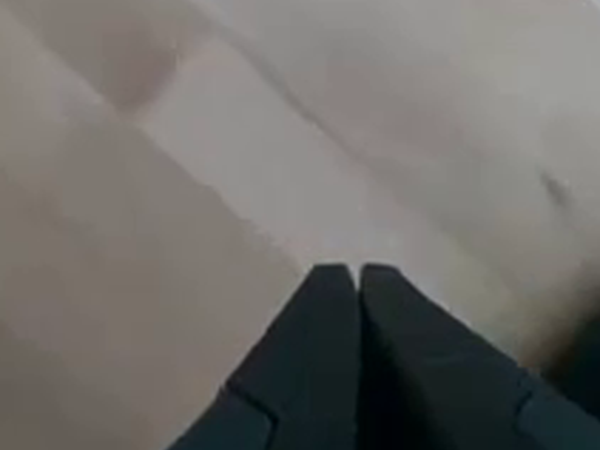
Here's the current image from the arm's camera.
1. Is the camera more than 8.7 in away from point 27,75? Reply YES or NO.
YES
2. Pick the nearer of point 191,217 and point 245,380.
Point 245,380
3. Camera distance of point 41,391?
14.5 in
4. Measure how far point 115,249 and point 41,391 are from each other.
2.6 in
